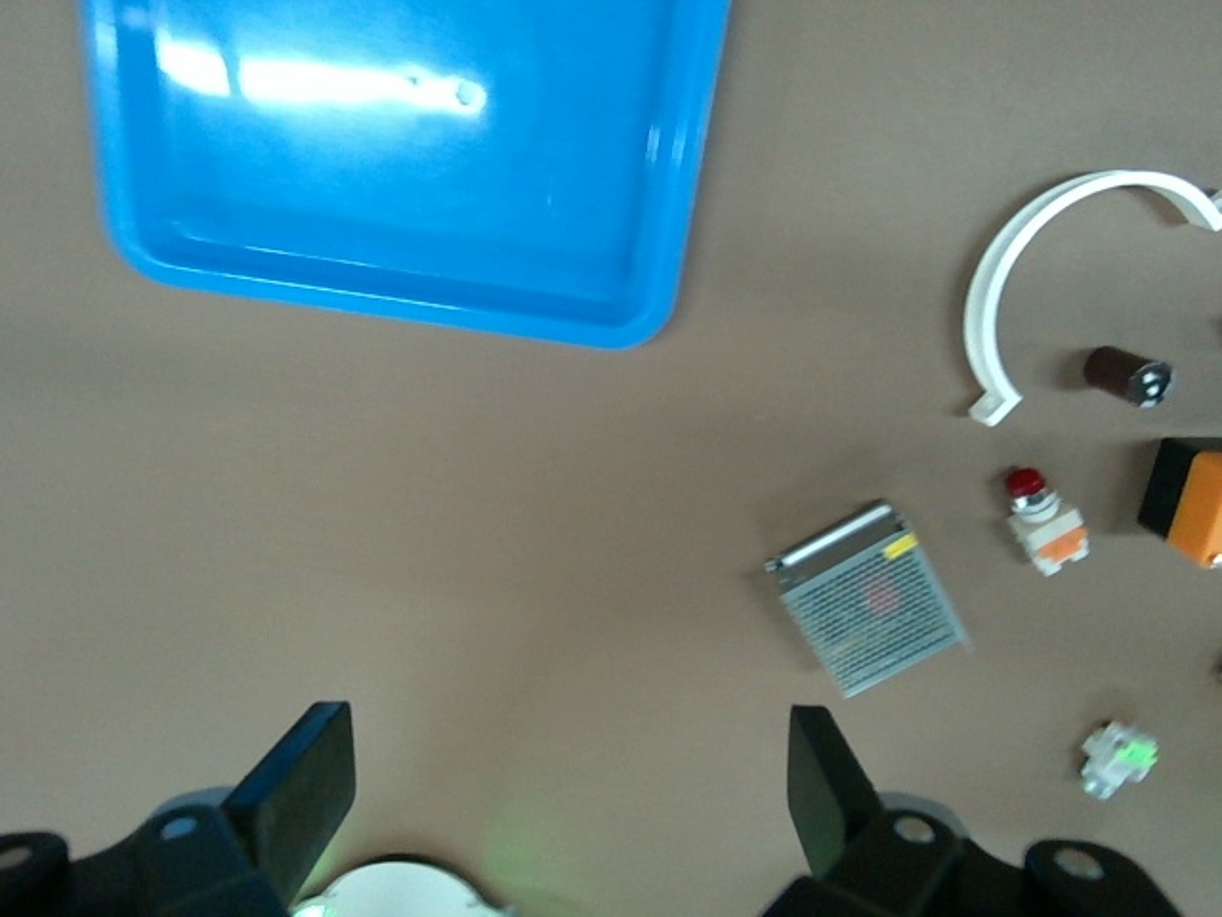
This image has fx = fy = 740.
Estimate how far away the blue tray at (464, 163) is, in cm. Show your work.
True size ≈ 33.9 cm
Edges: (100, 173), (697, 173)
Apparent size = 697 - 100 = 597 px
Depth = focal length * true size / apparent size = 740 * 33.9 / 597 = 42.0 cm
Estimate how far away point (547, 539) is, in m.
0.54
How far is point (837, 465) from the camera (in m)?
0.53
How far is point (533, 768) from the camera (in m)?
0.62
